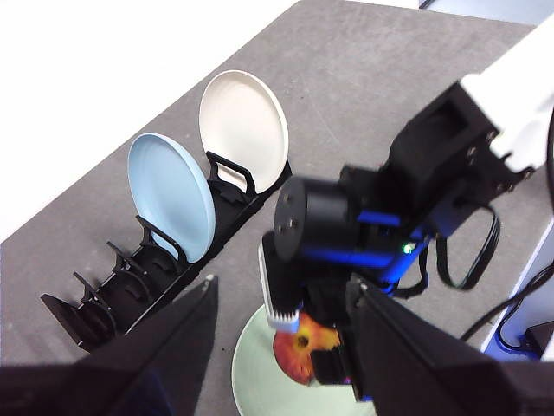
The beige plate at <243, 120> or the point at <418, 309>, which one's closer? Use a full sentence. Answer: Between the point at <418, 309> and the beige plate at <243, 120>, the one that comes first in depth is the point at <418, 309>.
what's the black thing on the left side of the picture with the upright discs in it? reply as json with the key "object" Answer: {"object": "dish rack"}
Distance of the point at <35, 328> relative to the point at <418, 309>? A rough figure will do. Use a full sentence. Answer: The distance of the point at <418, 309> from the point at <35, 328> is about 23 inches.
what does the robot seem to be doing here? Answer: handling a red fruit on a plate
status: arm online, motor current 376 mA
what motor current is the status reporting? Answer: 376 mA
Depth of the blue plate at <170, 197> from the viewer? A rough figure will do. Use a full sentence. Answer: The distance between the lens and the blue plate at <170, 197> is 24 inches.
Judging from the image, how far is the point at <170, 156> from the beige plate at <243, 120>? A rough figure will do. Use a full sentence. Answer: The point at <170, 156> and the beige plate at <243, 120> are 6 inches apart.
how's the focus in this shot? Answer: most of the scene is sharp, but the dark shapes along the bottom edge are blurry.
